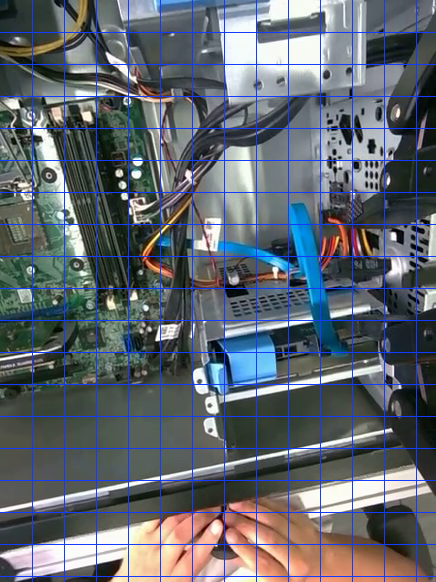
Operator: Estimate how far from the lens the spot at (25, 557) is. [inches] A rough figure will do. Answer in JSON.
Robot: {"result_in": 18}
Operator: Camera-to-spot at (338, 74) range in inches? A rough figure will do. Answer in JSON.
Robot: {"result_in": 6}
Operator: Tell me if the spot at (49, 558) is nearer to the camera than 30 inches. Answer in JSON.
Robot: {"result": true}
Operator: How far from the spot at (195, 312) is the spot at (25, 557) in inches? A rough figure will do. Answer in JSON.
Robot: {"result_in": 17}
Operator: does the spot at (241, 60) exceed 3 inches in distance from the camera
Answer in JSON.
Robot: {"result": true}
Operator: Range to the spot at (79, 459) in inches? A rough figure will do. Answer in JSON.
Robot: {"result_in": 10}
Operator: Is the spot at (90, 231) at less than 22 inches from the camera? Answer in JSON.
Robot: {"result": true}
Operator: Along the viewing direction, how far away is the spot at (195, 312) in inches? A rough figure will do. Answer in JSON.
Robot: {"result_in": 11}
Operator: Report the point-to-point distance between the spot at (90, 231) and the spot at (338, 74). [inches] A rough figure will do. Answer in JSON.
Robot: {"result_in": 9}
